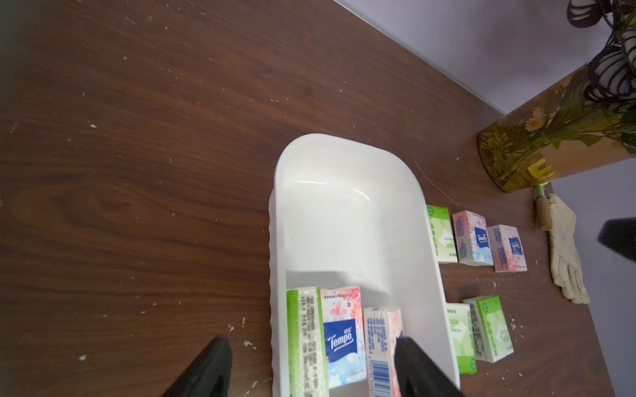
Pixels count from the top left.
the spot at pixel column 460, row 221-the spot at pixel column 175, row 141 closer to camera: spot at pixel column 175, row 141
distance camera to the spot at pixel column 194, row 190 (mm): 197
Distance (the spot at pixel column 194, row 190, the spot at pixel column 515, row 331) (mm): 508
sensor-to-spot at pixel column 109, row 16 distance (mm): 200
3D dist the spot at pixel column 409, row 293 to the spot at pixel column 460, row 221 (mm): 171
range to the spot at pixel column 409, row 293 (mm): 241
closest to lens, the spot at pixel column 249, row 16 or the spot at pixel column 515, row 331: spot at pixel column 249, row 16
